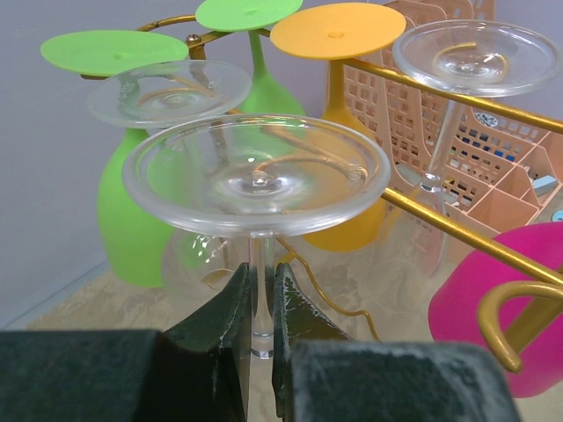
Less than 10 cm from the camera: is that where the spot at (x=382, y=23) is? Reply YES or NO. NO
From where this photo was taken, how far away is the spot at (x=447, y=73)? 14.3 cm
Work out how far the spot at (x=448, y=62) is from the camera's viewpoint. 14.9 cm
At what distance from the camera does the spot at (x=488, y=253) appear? 9.2 cm
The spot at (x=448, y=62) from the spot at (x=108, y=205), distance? 21.9 cm
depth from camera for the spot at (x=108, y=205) 23.3 cm
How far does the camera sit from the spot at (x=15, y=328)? 43.3 cm
